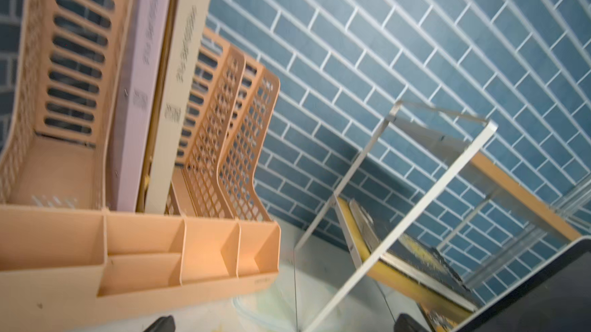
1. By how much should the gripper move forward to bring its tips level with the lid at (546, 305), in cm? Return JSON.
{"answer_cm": 10.0}
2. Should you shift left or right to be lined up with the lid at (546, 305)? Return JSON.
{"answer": "right"}
